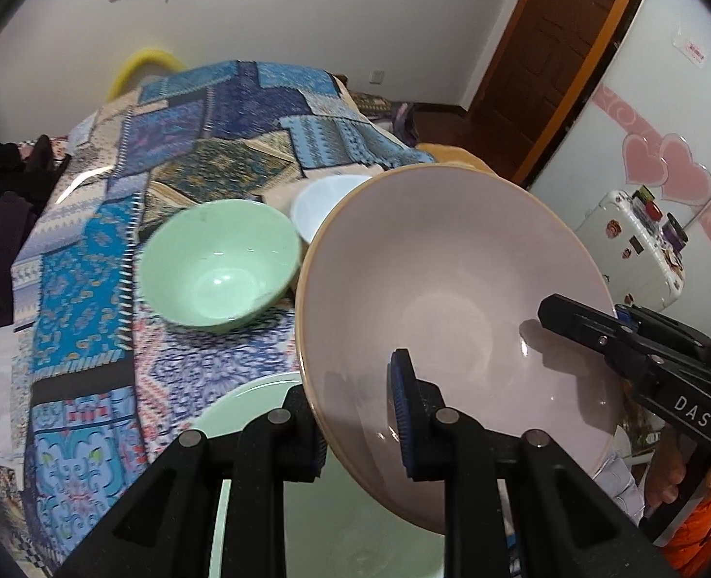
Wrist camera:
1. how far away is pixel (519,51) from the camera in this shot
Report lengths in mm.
Depth: 1283 millimeters.
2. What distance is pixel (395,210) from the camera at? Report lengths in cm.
12.7 centimeters, roughly.
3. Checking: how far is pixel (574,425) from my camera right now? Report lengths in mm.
About 108 millimeters.
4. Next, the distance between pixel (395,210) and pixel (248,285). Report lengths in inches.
7.4 inches
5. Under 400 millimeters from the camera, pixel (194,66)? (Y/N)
N
